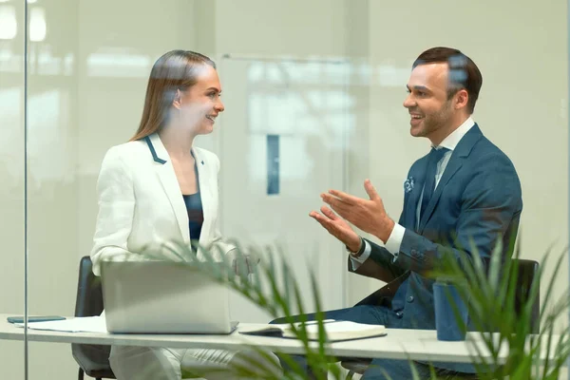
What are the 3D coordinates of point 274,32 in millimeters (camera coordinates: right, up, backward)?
(-33, 479, -5140)

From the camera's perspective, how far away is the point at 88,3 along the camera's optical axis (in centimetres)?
548

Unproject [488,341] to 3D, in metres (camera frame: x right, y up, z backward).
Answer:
(0.29, -0.22, -2.40)

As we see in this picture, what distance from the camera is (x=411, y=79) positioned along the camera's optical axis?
16.1 feet

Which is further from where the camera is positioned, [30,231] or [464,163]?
[30,231]

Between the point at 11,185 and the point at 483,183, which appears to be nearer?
the point at 483,183

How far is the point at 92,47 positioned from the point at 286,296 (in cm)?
317

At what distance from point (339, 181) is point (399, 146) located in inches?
8.7

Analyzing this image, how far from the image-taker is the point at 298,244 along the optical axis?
5.06 metres

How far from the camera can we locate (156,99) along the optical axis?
516cm

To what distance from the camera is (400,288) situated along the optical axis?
492cm

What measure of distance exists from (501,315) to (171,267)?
2382 mm

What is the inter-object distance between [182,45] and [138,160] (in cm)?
40

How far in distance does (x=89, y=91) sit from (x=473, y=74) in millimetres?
1316

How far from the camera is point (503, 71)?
4.81m

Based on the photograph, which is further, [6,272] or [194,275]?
[6,272]

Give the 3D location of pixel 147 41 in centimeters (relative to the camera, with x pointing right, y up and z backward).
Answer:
(-43, 47, -532)

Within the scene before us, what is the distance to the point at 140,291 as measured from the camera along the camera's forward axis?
476 cm

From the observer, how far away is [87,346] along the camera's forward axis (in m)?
5.35

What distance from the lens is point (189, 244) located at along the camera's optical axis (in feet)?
16.5

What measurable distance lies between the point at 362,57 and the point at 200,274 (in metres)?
0.86
